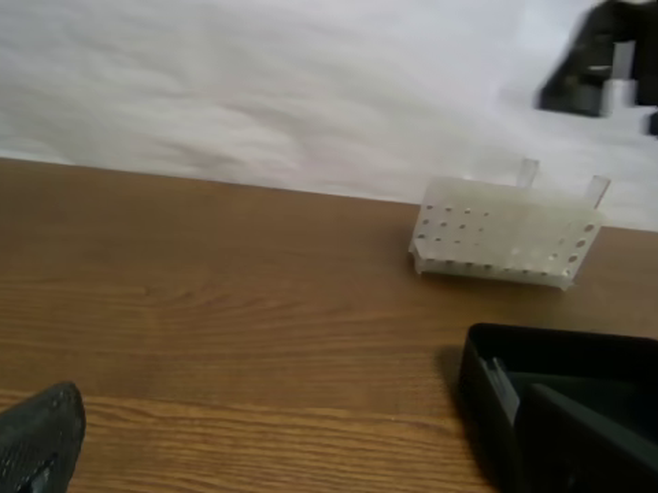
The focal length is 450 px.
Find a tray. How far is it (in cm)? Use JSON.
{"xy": [553, 340], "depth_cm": 34.9}
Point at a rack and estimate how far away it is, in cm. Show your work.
Position in the image: (505, 234)
Endpoints: (420, 210), (600, 230)
Size in pixels = √((600 − 420)² + (230 − 210)²) = 181 px
Actual size ≈ 18.8 cm
Distance = focal length × actual size / size in pixels = 450 × 18.8 / 181 = 46.7 cm
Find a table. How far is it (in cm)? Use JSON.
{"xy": [141, 301], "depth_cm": 38.4}
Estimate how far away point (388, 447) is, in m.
0.293
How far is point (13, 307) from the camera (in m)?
0.356
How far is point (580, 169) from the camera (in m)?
0.629
